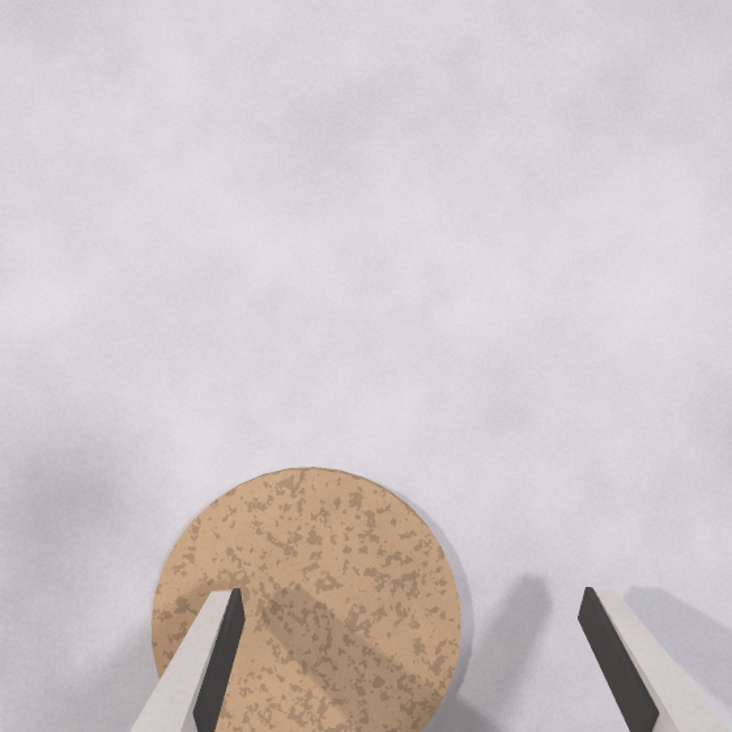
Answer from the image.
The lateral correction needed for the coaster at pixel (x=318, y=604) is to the left.
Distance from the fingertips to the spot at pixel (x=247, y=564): 2 inches.
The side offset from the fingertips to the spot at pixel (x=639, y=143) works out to 3 inches to the right.
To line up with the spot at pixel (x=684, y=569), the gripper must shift right.
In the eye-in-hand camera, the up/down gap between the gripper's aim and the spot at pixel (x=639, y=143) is 4 inches up.
